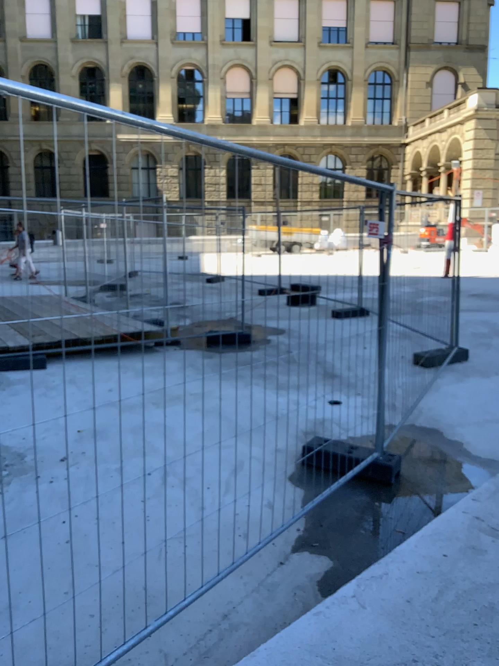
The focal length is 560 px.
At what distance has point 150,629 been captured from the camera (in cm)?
236

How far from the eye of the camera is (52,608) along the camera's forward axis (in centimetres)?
251

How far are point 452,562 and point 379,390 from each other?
1217 millimetres

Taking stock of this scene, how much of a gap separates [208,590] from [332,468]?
61.9 inches

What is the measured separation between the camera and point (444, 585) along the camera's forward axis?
2.45 metres

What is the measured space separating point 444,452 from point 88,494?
2.62 metres

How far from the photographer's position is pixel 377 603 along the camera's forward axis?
2.31 metres

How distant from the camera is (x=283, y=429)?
4.80 m

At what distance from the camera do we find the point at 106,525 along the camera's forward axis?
3.21 m

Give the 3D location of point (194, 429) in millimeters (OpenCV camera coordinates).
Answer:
(-478, 843, 4812)

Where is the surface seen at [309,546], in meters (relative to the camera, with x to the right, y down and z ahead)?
(0.32, 1.17, 3.05)

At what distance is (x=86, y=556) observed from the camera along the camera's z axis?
290cm

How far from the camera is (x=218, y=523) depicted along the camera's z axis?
3.26m

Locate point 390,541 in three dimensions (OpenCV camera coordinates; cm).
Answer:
(77, 116, 311)

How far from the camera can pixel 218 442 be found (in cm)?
450

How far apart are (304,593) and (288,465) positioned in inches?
56.0
